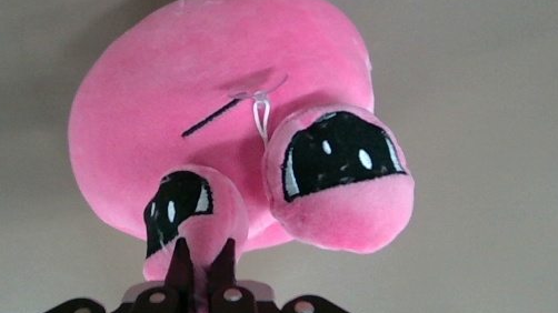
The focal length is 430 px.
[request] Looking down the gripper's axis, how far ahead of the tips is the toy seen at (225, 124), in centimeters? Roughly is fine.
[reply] 5 cm.
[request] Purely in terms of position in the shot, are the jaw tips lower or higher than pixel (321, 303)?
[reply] Higher.
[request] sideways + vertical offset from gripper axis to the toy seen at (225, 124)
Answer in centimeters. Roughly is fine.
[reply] 1 cm right / 4 cm up.
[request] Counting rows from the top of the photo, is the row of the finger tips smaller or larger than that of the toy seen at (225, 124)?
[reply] Larger.
